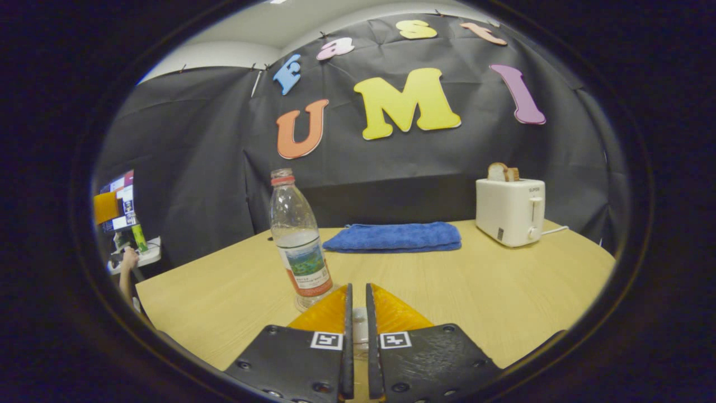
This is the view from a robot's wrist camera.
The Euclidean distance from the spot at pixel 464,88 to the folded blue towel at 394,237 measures 635 mm.
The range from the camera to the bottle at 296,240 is 194 mm.
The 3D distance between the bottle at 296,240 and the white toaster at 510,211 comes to 413 mm.
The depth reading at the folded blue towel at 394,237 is 448 mm.
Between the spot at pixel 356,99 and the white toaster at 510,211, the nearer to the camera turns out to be the white toaster at 510,211.
